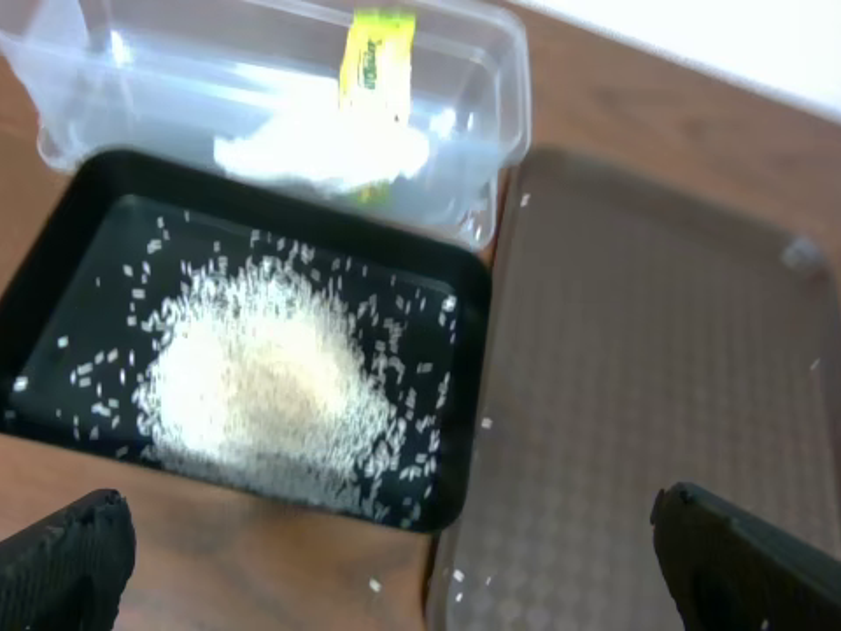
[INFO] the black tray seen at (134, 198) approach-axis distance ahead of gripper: 0.31 m.
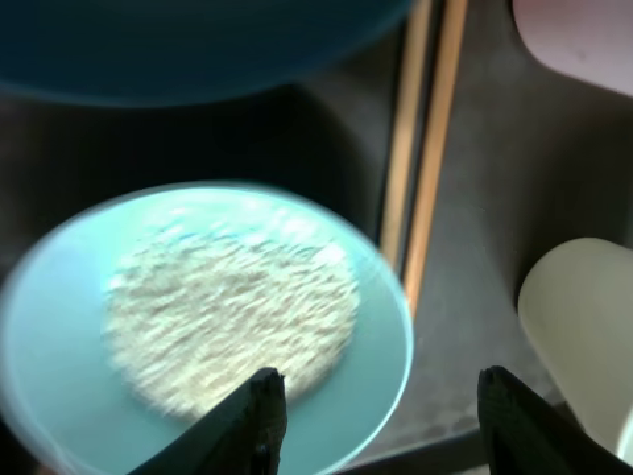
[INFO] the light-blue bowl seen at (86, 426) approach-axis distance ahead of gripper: 0.03 m.
